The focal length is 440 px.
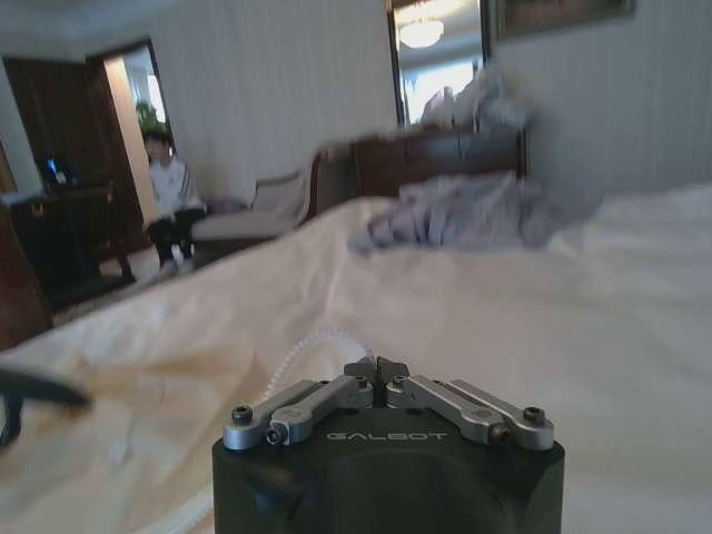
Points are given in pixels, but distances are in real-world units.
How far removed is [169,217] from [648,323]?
3722mm

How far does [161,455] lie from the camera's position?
1.145 ft

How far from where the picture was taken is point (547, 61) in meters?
2.886

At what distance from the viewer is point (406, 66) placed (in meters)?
3.215

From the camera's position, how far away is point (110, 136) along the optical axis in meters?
4.625

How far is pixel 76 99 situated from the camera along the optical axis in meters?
4.331

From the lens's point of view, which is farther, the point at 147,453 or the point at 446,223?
the point at 446,223

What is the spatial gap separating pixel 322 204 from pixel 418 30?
142.9 centimetres

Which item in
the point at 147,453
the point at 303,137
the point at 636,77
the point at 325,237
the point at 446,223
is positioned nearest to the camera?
the point at 147,453

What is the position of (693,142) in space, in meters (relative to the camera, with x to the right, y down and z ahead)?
(2.153, -0.798, 2.699)

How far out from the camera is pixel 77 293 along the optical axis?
322.2cm

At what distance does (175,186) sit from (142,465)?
368.0 cm

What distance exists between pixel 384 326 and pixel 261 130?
370.1 centimetres

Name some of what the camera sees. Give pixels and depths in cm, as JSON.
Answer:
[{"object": "cream cloth", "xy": [134, 423], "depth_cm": 38.4}]

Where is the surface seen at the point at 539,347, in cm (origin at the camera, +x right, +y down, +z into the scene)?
(19.8, 8.2, 45.5)

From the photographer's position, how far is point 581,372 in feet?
1.316

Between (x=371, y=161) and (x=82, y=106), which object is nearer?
(x=371, y=161)

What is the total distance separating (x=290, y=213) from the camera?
10.618ft
